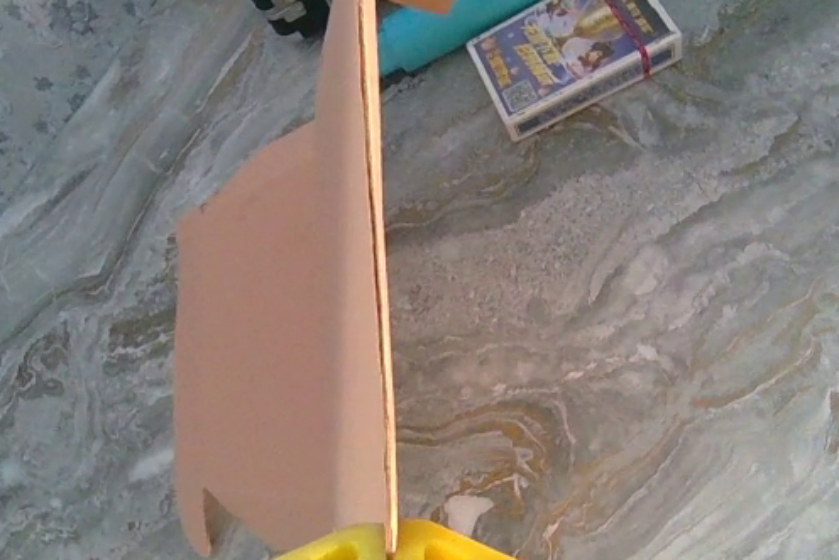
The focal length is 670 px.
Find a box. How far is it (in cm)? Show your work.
Location: (599, 36)
Edges: (491, 93), (660, 3)
Size in the image = sqrt((660 - 491)^2 + (93 - 3)^2) = 191 px
True size ≈ 8.7 cm
Depth = focal length * true size / size in the image = 670 * 8.7 / 191 = 30.5 cm
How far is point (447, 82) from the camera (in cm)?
36.9
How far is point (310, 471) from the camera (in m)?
0.31
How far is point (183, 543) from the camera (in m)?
0.34
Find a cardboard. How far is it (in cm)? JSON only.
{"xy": [285, 405], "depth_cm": 32.8}
